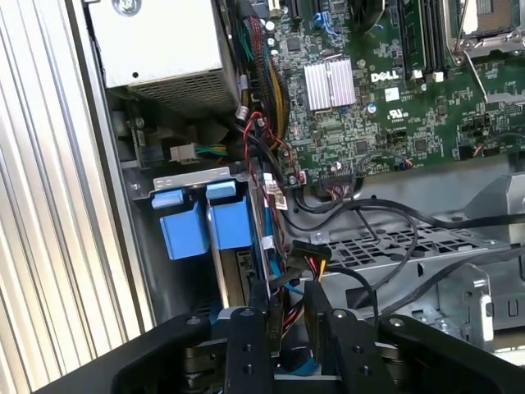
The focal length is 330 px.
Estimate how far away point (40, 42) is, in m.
0.328
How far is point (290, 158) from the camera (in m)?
0.318
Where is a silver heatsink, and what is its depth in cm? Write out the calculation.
Pixel: (329, 80)
Edges: (307, 88), (353, 81)
Apparent size = √((353 − 307)² + (88 − 81)²) = 47 px
True size ≈ 4.4 cm
Depth = focal length × true size / apparent size = 330 × 4.4 / 47 = 30.9 cm
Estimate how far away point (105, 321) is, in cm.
36.8
